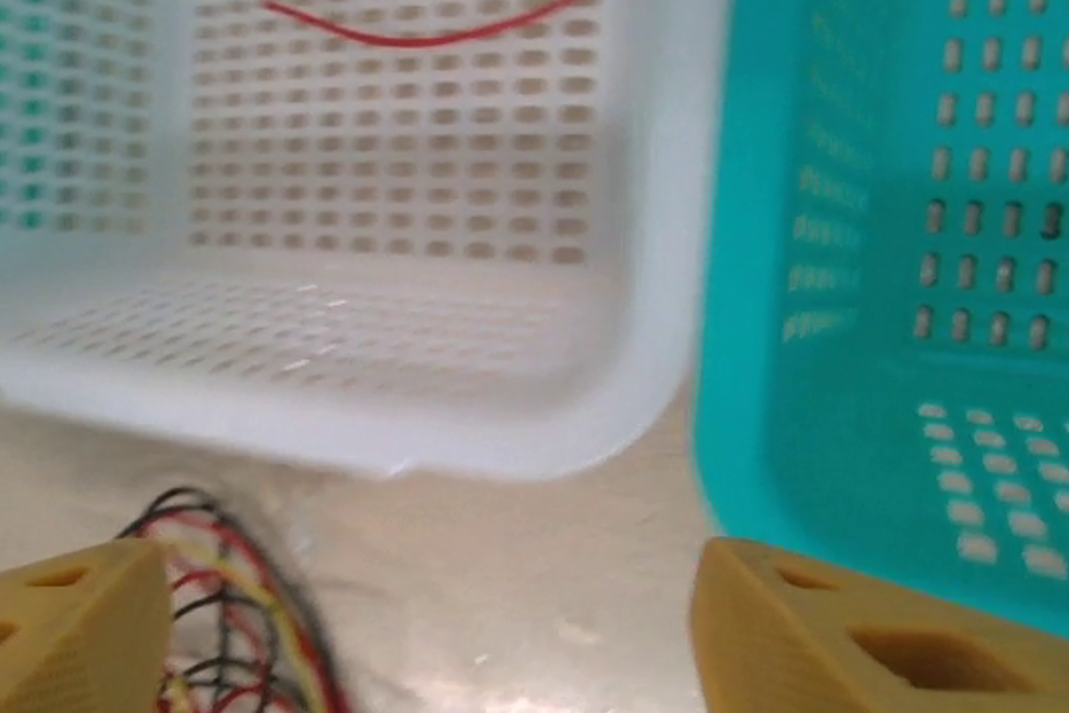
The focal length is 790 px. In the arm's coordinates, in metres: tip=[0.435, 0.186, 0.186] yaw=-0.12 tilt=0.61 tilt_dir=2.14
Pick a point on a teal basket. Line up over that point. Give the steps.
Teal basket: pixel (887, 394)
Going straight down, the gripper lands at: (588, 447)
Error right in the picture: about 0.063 m
Error up in the picture: about 0.005 m
Picture right, in the arm's axes = (cos(yaw), sin(yaw)) = (cos(-0.12), sin(-0.12)) = (0.993, -0.120)
Picture up, in the arm's axes = (-sin(yaw), cos(yaw)) = (0.120, 0.993)
Move = error right * picture right + error up * picture up = 0.063 * (0.993, -0.120) + 0.005 * (0.120, 0.993) = (0.063, -0.003) m
New position = tip + move = (0.435, 0.186) + (0.063, -0.003) = (0.498, 0.183) m
Length of the move = sqrt(0.063^2 + (-0.003)^2) = 0.063 m
Lined up before moving (within 0.02 m)? 0.063 >= 0.02, so no
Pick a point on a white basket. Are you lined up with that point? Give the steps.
White basket: pixel (177, 213)
Going straight down, the gripper lands at: (588, 447)
Error right in the picture: about -0.199 m
Error up in the picture: about 0.064 m
Picture right, in the arm's axes = (cos(yaw), sin(yaw)) = (cos(-0.12), sin(-0.12)) = (0.993, -0.120)
Picture up, in the arm's axes = (-sin(yaw), cos(yaw)) = (0.120, 0.993)
Move = error right * picture right + error up * picture up = -0.199 * (0.993, -0.120) + 0.064 * (0.120, 0.993) = (-0.190, 0.087) m
New position = tip + move = (0.435, 0.186) + (-0.190, 0.087) = (0.245, 0.273) m
Length of the move = sqrt((-0.190)^2 + 0.087^2) = 0.209 m
Lined up (within 0.02 m)? 0.209 >= 0.02, so no
